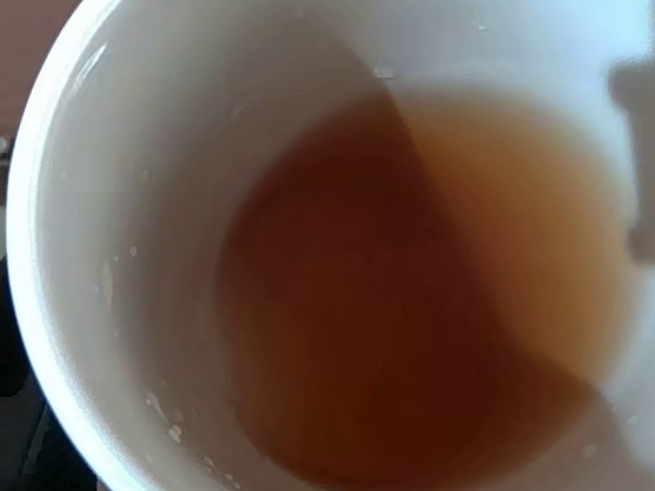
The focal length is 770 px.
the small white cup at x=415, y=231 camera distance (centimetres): 14
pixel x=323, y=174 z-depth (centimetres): 13
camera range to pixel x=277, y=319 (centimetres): 13
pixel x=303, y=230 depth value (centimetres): 14
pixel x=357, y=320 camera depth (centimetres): 13
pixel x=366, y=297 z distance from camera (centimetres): 14
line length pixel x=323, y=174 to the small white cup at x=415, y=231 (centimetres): 2
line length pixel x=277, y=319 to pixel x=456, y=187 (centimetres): 4
